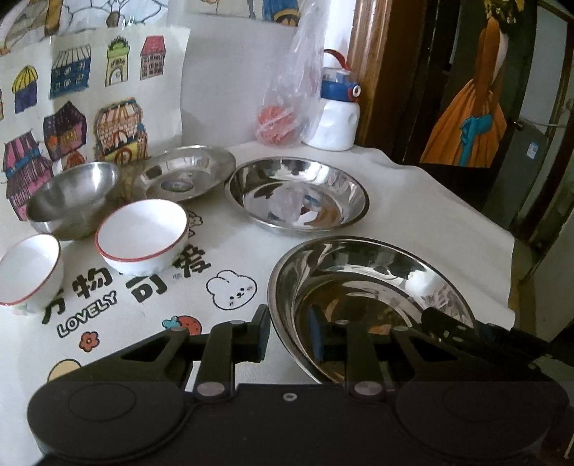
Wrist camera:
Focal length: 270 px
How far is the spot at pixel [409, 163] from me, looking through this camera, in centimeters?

76.1 cm

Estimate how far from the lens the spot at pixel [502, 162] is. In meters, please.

1.019 m

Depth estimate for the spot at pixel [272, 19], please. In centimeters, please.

34.7 cm

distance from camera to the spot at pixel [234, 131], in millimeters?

443 mm

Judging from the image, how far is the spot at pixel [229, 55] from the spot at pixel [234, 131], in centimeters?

14.3 cm

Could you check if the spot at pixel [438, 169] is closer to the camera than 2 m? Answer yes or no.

yes

